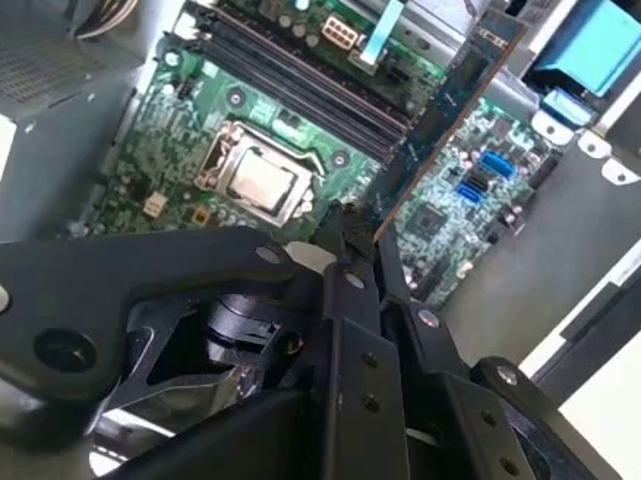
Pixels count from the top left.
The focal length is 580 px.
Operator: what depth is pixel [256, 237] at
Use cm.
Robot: roughly 11.7 centimetres
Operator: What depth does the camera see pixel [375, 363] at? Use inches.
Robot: roughly 3.6 inches
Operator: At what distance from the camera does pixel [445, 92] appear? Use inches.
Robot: roughly 5.9 inches
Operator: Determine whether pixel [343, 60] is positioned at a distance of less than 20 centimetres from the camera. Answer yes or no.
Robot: no
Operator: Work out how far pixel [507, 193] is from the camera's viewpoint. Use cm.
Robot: roughly 37.8 centimetres
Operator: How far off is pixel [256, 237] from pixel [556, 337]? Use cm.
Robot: roughly 18.0 centimetres
